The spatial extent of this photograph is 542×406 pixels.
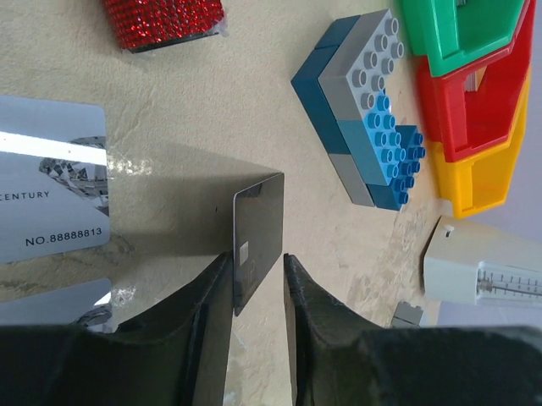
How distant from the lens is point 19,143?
10.6 cm

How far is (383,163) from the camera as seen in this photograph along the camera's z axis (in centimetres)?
22.6

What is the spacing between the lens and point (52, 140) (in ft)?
0.369

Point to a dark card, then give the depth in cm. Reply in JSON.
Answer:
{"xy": [258, 229], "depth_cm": 16.9}

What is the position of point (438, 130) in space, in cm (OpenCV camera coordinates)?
(18.8, -8.7, 38.1)

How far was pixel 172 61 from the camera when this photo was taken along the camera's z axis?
0.462ft

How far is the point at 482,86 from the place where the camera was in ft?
1.400

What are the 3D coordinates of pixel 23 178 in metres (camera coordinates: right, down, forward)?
(-0.084, -0.009, 0.108)

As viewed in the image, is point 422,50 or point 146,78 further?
point 422,50

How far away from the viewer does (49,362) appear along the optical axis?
1.22 inches

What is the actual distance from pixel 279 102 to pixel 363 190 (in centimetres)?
10.3

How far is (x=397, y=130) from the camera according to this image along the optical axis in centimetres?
26.9

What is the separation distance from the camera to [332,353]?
0.044 m

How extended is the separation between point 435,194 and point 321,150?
0.305 m

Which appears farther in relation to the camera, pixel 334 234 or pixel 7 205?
pixel 334 234

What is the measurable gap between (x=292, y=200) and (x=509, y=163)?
16.56 inches

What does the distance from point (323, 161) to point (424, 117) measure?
0.208 metres

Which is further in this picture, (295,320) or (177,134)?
(177,134)

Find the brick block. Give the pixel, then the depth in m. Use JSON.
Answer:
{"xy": [364, 111], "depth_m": 0.195}
